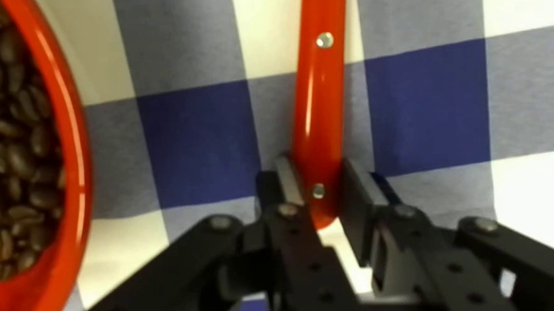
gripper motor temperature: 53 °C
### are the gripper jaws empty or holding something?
Holding something

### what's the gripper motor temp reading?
The gripper motor temperature reads 53 °C.

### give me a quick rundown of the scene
A dark gripper is closed around a red handle-like piece with shiny rivets. It's over a blue, grey and white checked cloth. At the left edge there's part of a red container with coffee beans in it.

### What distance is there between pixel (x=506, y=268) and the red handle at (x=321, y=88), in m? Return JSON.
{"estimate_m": 0.07}

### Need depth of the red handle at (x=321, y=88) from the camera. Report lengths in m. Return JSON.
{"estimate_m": 0.15}

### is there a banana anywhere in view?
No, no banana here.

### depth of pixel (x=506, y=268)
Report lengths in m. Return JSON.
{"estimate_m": 0.12}

